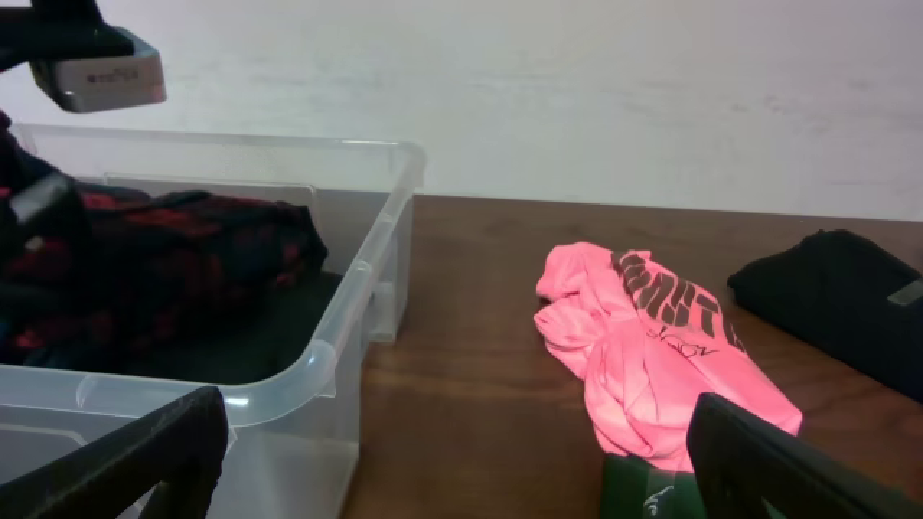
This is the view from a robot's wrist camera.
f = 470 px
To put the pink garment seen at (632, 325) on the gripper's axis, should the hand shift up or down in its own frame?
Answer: down
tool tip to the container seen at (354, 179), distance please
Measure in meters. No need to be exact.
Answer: 0.32 m
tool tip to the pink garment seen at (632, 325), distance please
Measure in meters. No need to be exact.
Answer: 0.27 m
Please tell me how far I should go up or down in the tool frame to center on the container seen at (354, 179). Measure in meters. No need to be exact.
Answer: down: 0.03 m
